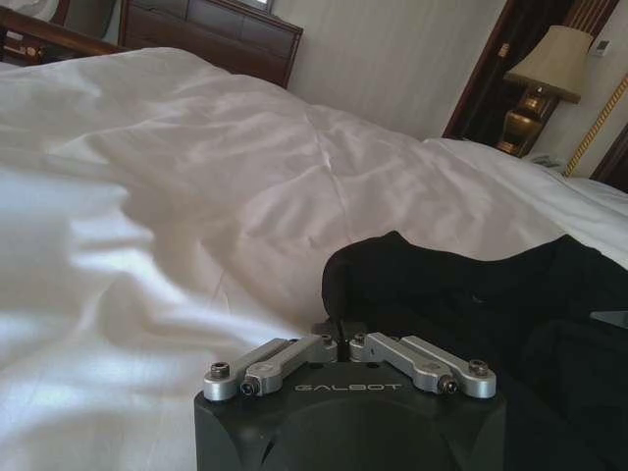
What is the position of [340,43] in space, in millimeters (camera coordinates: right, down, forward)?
(198, -1616, 3141)

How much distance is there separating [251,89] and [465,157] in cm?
80.0

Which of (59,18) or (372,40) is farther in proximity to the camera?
(372,40)

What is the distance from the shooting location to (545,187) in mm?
1092

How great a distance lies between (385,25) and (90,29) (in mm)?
2162

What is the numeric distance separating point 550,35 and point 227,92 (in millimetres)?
2056

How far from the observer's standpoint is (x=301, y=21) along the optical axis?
119.15 inches

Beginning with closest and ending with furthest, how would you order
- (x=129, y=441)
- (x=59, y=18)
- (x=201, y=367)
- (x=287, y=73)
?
(x=129, y=441)
(x=201, y=367)
(x=59, y=18)
(x=287, y=73)

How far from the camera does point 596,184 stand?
66.35 inches

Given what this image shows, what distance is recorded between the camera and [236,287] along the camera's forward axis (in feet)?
0.834

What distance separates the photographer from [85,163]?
12.31 inches

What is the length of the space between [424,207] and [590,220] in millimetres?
558

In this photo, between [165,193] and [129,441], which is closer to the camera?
[129,441]

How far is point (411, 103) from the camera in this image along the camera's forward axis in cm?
345.3

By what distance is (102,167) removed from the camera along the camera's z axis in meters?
0.320

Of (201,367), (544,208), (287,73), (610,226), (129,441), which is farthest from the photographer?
(287,73)

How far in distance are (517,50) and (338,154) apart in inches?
124.42

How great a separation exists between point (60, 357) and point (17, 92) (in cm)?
41.5

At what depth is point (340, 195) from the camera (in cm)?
54.6

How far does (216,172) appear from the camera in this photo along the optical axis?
0.472 meters

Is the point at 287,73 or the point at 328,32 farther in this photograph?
the point at 328,32

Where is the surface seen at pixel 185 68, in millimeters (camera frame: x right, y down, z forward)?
(-362, -483, 1071)

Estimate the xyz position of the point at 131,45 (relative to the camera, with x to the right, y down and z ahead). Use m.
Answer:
(-1.218, -1.298, 2.540)
